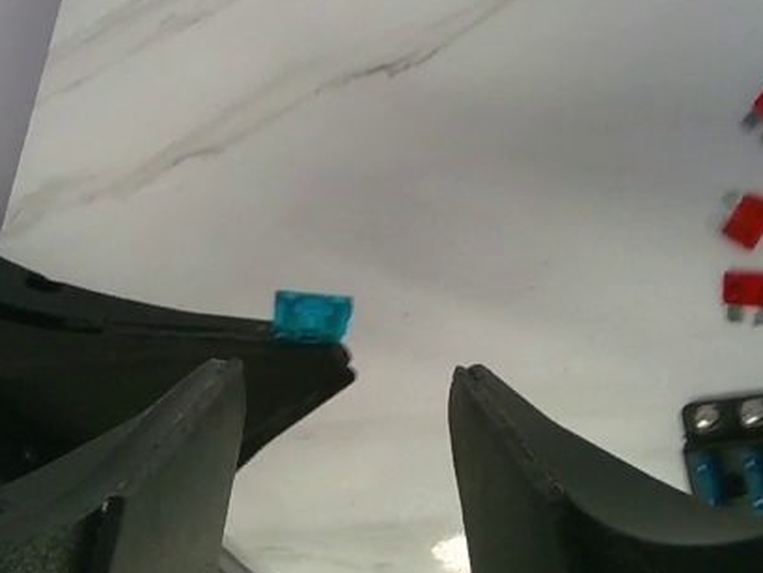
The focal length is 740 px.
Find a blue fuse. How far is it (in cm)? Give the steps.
Pixel: (306, 318)
Endpoints: (275, 317), (349, 317)
Size in the image = 349 − 275 = 74 px
Real size ≈ 1.8 cm
Distance from the camera = focal length × real size / size in the image = 740 × 1.8 / 74 = 18.0 cm
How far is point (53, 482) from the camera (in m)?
0.084
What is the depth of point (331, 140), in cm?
39.6
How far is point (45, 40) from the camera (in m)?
0.653
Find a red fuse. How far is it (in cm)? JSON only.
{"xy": [754, 290], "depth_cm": 25.6}
